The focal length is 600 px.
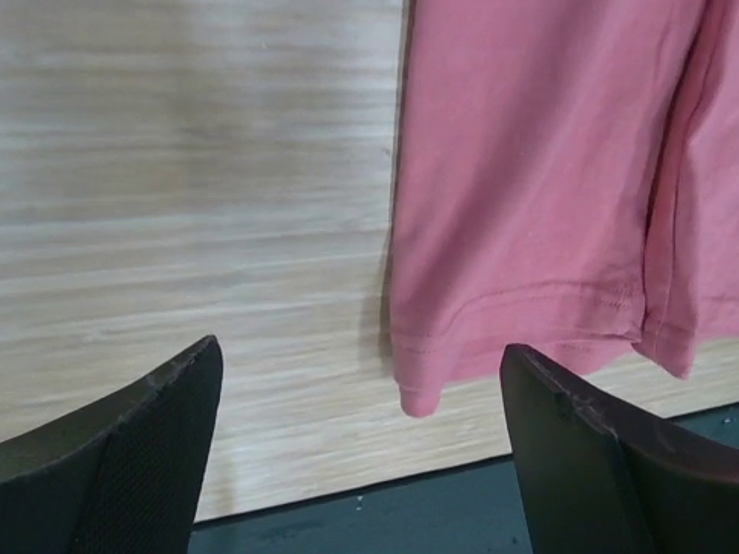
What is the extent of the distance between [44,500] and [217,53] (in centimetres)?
14.1

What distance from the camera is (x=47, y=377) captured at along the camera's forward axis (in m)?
0.202

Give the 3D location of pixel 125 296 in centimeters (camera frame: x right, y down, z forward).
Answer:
(-8.1, 0.7, 19.8)

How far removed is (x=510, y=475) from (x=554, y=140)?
17.3cm

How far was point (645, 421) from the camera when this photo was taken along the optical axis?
0.299 ft

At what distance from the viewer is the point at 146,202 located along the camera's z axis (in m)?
0.187

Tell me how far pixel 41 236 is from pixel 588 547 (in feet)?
0.558

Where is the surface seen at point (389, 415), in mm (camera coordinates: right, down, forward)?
(9, 60, 260)

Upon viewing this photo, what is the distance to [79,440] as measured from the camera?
8.3 centimetres

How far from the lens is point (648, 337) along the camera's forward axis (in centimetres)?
26.1

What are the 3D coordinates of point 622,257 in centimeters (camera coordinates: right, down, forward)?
(11.3, -0.9, 26.2)

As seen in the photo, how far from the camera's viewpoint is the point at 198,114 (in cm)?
18.0

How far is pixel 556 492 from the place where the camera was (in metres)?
0.105

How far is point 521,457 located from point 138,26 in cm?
15.0

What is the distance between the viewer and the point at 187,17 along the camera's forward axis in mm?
168

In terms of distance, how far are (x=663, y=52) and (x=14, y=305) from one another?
24.4cm

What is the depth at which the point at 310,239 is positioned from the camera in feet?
0.692

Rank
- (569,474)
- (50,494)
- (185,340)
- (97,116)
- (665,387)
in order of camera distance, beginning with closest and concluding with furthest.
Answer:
(50,494)
(569,474)
(97,116)
(185,340)
(665,387)

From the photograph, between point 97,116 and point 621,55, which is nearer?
point 97,116

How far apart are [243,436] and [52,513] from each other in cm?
17.6

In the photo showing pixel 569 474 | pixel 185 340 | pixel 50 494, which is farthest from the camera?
pixel 185 340

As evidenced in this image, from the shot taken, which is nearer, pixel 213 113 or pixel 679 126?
pixel 213 113

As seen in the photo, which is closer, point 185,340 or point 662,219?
point 185,340
